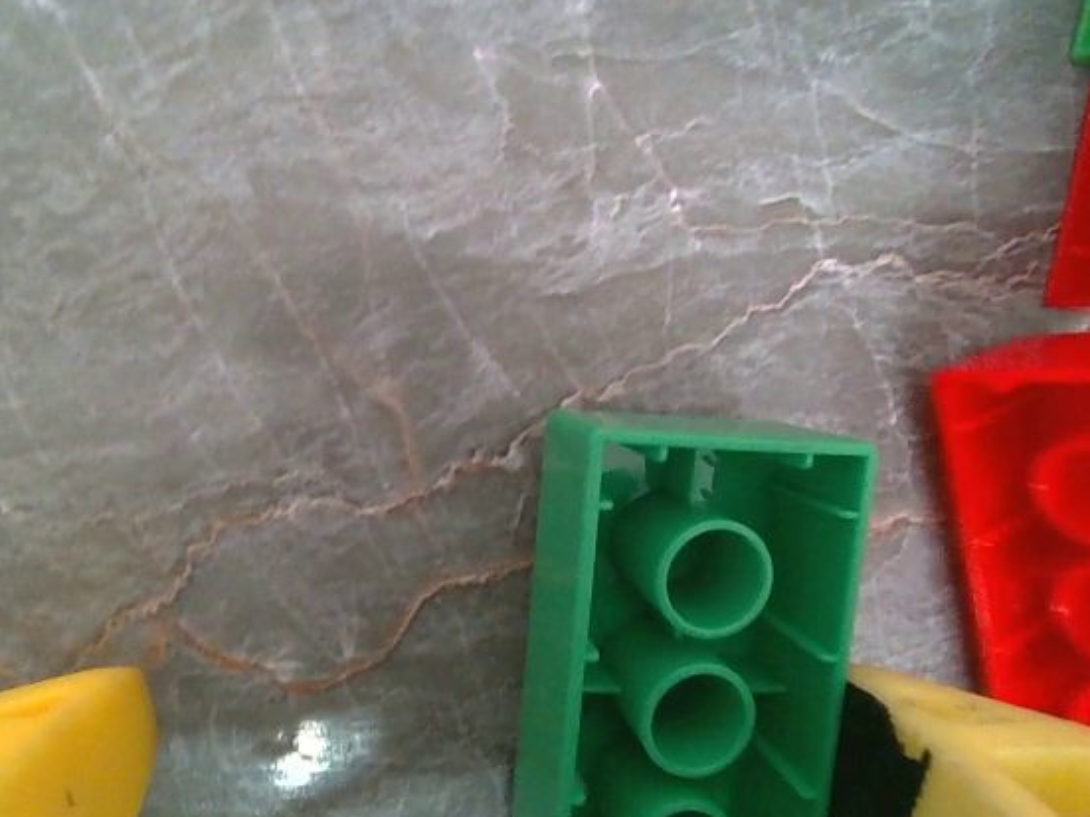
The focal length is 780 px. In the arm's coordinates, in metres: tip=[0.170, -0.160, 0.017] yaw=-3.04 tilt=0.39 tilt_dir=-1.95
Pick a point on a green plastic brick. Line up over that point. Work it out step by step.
Green plastic brick: pixel (691, 677)
Where the gripper would land: (460, 676)
Error right in the picture ~ 0.026 m
Error up in the picture ~ 0.004 m
Picture right, in the arm's axes = (cos(yaw), sin(yaw)) = (cos(-3.04), sin(-3.04)) = (-0.995, -0.101)
Picture up, in the arm's axes = (-sin(yaw), cos(yaw)) = (0.101, -0.995)
Move = error right * picture right + error up * picture up = 0.026 * (-0.995, -0.101) + 0.004 * (0.101, -0.995) = (-0.025, -0.007) m
Goal = tip + move = (0.170, -0.160) + (-0.025, -0.007) = (0.145, -0.167) m
Distance to move = sqrt((-0.025)**2 + (-0.007)**2) = 0.026 m
Already lined up (within 0.02 m)? 0.026 >= 0.02, so no
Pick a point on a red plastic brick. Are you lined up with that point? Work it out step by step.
Red plastic brick: pixel (1029, 519)
Where the gripper would land: (460, 676)
Error right in the picture ~ 0.073 m
Error up in the picture ~ 0.020 m
Picture right, in the arm's axes = (cos(yaw), sin(yaw)) = (cos(-3.04), sin(-3.04)) = (-0.995, -0.101)
Picture up, in the arm's axes = (-sin(yaw), cos(yaw)) = (0.101, -0.995)
Move = error right * picture right + error up * picture up = 0.073 * (-0.995, -0.101) + 0.020 * (0.101, -0.995) = (-0.071, -0.027) m
Goal = tip + move = (0.170, -0.160) + (-0.071, -0.027) = (0.099, -0.187) m
Distance to move = sqrt((-0.071)**2 + (-0.027)**2) = 0.076 m
Lined up (within 0.02 m)? 0.076 >= 0.02, so no
